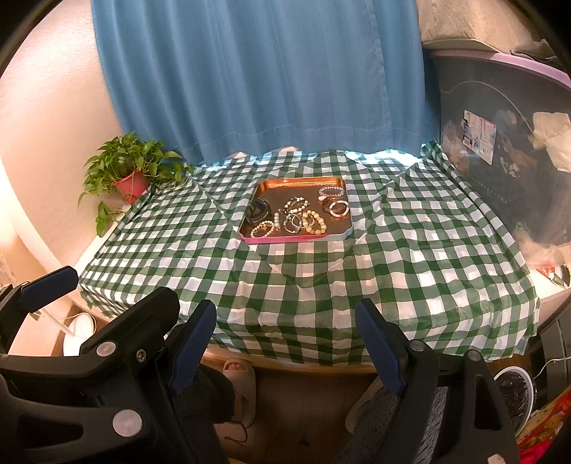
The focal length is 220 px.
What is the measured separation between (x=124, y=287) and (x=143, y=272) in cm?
7.0

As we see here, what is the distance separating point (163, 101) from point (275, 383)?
1.138m

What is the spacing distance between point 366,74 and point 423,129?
26.6 cm

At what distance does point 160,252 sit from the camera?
0.513 metres

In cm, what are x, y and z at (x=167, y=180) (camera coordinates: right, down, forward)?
(-49.7, -26.3, 81.1)

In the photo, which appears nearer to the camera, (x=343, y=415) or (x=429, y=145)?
(x=343, y=415)

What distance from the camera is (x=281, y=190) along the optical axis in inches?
24.61

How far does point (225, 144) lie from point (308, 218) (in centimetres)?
54.9

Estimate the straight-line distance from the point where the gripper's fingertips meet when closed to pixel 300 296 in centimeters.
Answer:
24.1

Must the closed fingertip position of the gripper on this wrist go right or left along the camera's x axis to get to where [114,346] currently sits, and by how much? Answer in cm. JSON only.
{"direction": "left", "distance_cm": 5.5}

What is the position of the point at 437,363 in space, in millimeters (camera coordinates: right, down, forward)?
(61, 48, 61)

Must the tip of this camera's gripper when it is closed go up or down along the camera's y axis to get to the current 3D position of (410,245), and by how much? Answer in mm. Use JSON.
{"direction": "up", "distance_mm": 31}

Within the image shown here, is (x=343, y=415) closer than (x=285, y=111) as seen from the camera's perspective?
Yes

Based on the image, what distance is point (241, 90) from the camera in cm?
61.0

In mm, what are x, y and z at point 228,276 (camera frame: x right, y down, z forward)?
(-110, 68, 420)

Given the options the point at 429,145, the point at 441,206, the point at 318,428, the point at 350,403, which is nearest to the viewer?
the point at 441,206

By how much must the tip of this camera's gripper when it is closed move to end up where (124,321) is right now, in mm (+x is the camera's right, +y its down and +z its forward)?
(-57, -9, -71)

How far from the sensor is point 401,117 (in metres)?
0.574

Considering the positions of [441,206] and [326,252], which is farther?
[441,206]

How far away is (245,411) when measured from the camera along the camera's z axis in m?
0.565

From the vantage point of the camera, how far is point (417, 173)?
59.4 cm

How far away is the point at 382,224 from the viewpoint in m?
0.450

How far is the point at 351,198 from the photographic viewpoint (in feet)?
1.781

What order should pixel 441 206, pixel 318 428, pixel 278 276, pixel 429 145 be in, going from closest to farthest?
1. pixel 278 276
2. pixel 441 206
3. pixel 318 428
4. pixel 429 145

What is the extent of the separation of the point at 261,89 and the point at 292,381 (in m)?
1.046

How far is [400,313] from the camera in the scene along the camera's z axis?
0.973 feet

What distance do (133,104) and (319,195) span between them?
0.869 m
